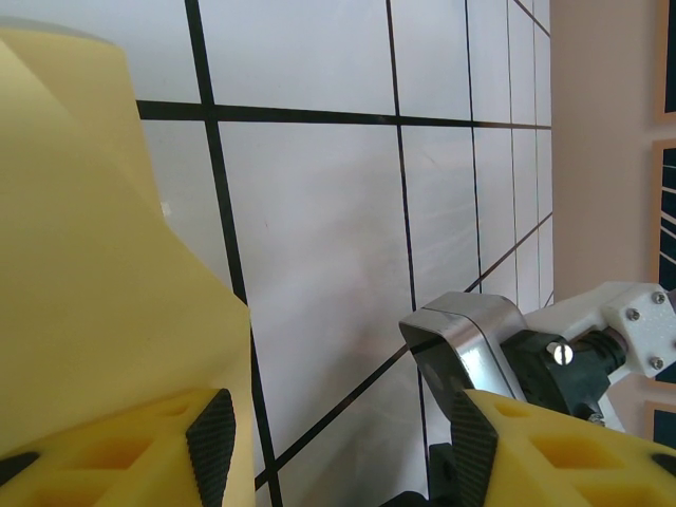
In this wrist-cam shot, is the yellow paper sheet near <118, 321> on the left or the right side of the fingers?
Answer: Left, no doubt.
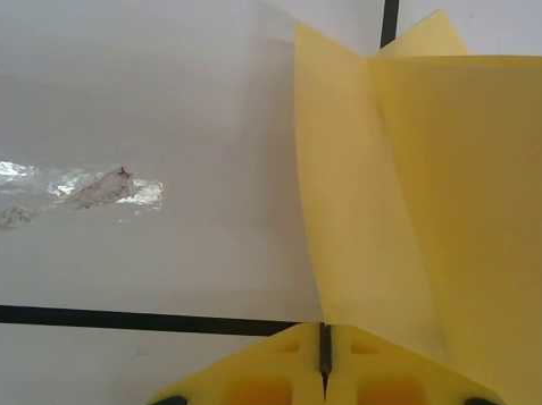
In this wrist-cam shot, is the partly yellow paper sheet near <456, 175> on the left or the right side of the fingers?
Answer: Right, no doubt.
